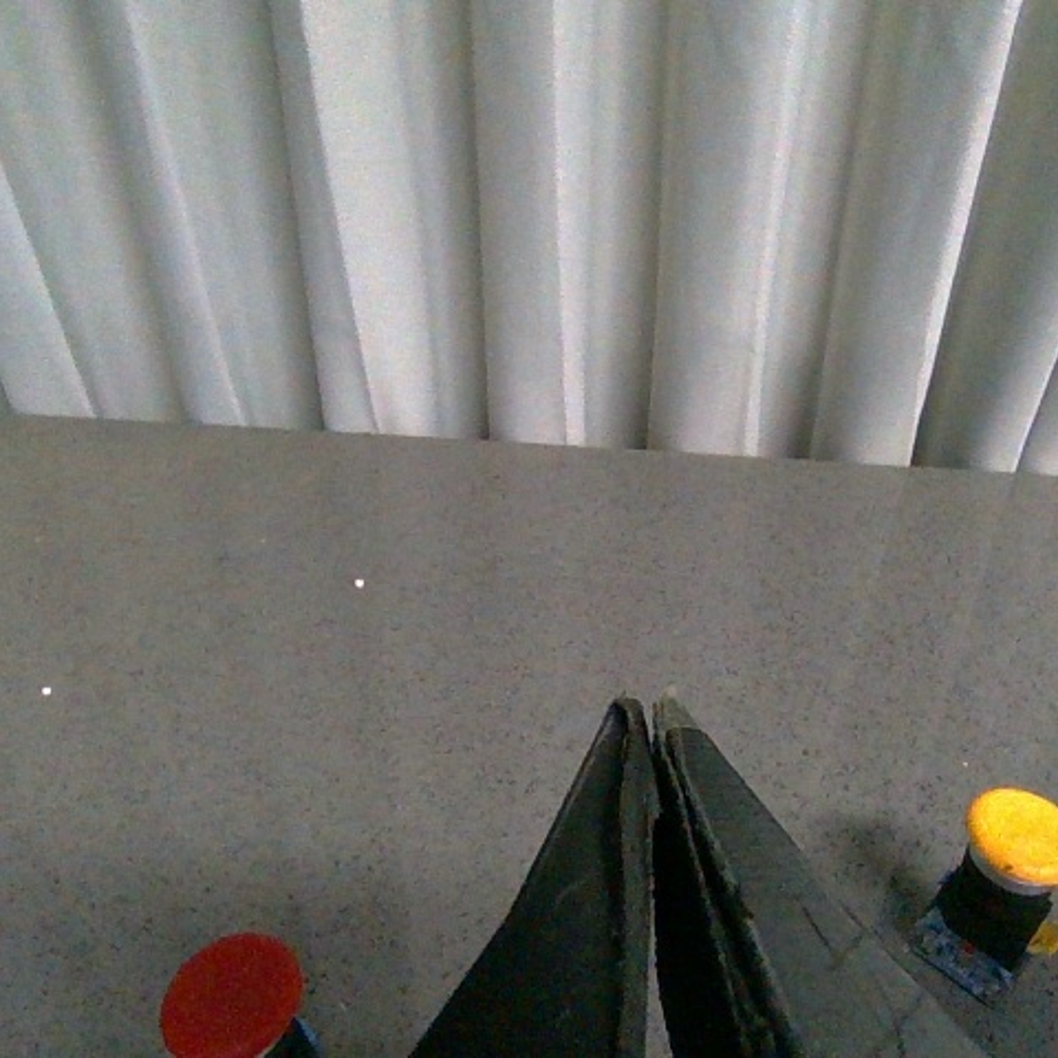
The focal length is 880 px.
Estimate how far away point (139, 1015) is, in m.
0.305
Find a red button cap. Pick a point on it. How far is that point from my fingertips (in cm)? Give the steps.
Where the fingertips would meet: pixel (640, 727), depth: about 10.2 cm
Red button cap: pixel (228, 995), depth: about 23.1 cm
Ahead = object depth - fingertip depth = 23.1 - 10.2 = 12.9 cm
Right of the fingertips: about -9.8 cm
Down from the fingertips: about 9.9 cm
Straight-line distance = sqrt(ahead^2 + right^2 + down^2) = sqrt(12.9^2 + (-9.8)^2 + 9.9^2) = 19.0 cm
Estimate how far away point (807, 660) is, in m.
0.482
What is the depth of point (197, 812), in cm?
38.4
